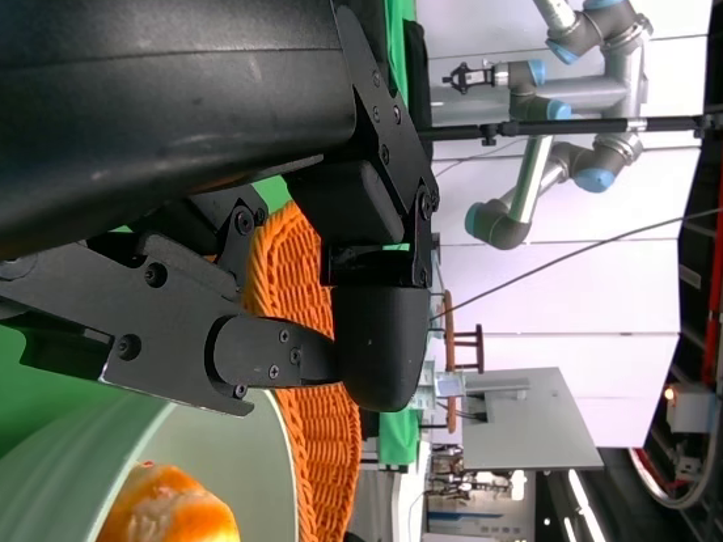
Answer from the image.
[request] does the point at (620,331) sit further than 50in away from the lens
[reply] yes
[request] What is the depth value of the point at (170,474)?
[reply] 7.1in
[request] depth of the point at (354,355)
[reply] 5.5in
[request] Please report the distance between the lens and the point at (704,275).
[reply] 183.9in
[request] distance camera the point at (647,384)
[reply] 87.4in
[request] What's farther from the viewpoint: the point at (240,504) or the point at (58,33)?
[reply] the point at (240,504)
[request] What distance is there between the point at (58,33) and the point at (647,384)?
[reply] 101.5in
